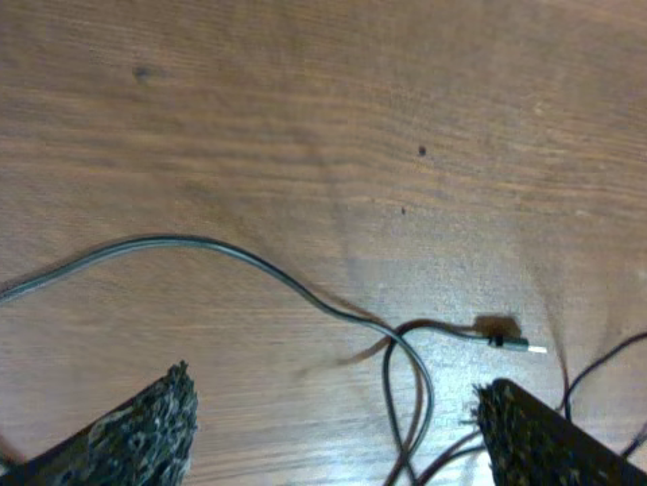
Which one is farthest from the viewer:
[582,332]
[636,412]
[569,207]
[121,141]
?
[636,412]

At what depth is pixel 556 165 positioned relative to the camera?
0.237m

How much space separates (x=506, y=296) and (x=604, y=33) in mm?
154

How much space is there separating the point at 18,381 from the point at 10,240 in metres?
0.059

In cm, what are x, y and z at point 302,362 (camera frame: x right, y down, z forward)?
(-1.0, 5.9, 21.9)

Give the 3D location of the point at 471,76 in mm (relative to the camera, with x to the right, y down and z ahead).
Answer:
(73, -82, 212)

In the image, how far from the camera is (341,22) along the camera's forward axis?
7.50 inches

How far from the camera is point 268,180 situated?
0.643ft

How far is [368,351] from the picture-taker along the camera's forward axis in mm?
228

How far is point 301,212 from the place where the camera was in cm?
20.3

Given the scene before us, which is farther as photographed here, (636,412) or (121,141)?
(636,412)

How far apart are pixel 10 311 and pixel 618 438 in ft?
1.232

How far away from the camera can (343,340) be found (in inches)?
8.77

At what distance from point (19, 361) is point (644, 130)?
0.344m

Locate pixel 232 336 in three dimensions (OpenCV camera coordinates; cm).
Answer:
(-4.2, 4.4, 20.6)

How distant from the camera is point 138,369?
19.8 cm

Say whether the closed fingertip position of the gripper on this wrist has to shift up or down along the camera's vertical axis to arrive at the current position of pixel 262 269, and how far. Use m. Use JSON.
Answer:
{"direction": "up", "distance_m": 0.022}

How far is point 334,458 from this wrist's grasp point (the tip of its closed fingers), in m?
0.163

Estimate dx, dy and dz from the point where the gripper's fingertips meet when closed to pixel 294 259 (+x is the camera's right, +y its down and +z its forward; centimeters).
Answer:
(-1.8, -2.6, 11.2)

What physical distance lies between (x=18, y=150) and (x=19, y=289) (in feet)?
0.177

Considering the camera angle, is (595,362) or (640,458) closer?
(595,362)

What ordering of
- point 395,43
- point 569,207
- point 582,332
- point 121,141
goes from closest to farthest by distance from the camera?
point 121,141 → point 395,43 → point 569,207 → point 582,332

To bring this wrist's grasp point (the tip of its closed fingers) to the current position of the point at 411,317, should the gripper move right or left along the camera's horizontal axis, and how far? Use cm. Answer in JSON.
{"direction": "right", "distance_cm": 4.3}

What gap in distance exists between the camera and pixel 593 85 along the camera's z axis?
0.766 ft

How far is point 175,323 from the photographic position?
0.198 metres

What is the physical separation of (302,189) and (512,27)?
13.4cm

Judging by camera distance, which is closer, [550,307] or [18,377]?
[18,377]
